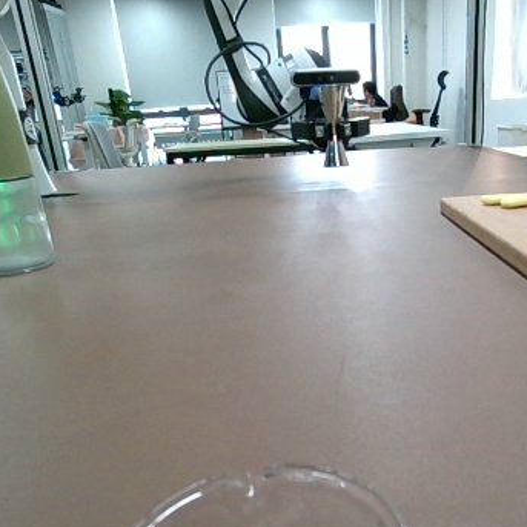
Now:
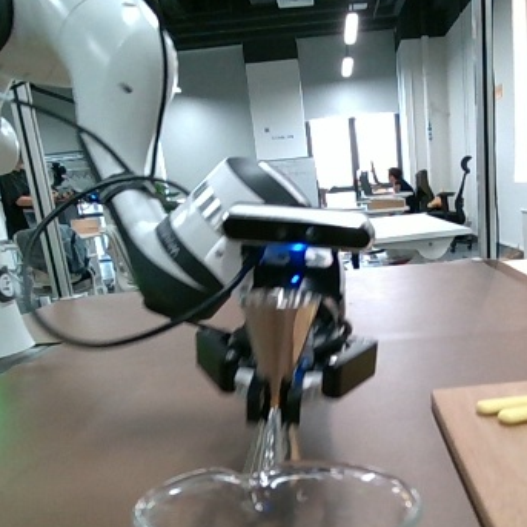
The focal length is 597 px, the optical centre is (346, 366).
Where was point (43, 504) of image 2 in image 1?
[126, 259]
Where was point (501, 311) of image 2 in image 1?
[489, 171]
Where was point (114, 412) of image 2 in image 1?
[156, 223]
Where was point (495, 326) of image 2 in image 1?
[485, 178]
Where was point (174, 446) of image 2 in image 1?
[222, 234]
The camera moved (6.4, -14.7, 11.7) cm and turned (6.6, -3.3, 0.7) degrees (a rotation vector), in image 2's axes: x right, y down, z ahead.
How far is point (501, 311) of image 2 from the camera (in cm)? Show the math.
Same point in image 1: (489, 171)
Lens distortion: small
Without the rotation = (489, 171) rotated by (-6.6, 3.3, -0.7) degrees = (519, 240)
Shift in y = 240 - 311 = -71 px
Pixels from centre = 240 - 366 = -126 px
Depth = (focal length · move down - pixels from centre · move ahead) / shift = (597 · (-14.7) - (-126) · 11.7) / (-71) = (-8775.9 - (-1474.2)) / (-71) = -7301.7 / (-71) = 102.8 cm
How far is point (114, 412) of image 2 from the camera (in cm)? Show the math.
Same point in image 1: (156, 223)
Lens distortion: small
Without the rotation = (156, 223) rotated by (-6.6, 3.3, -0.7) degrees = (195, 298)
Shift in y = 298 - 412 = -114 px
Pixels from centre = 298 - 366 = -68 px
Depth = (focal length · move down - pixels from centre · move ahead) / shift = (597 · (-14.7) - (-68) · 11.7) / (-114) = (-8775.9 - (-795.6)) / (-114) = -7980.3 / (-114) = 70.0 cm
